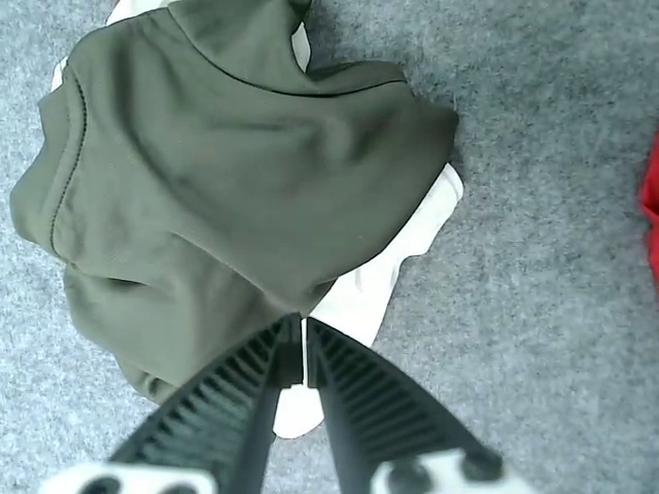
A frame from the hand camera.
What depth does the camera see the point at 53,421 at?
32 centimeters
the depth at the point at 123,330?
22 centimeters
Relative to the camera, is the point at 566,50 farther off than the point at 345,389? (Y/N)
Y
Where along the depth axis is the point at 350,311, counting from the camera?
22 centimeters
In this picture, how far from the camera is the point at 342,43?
24 centimeters
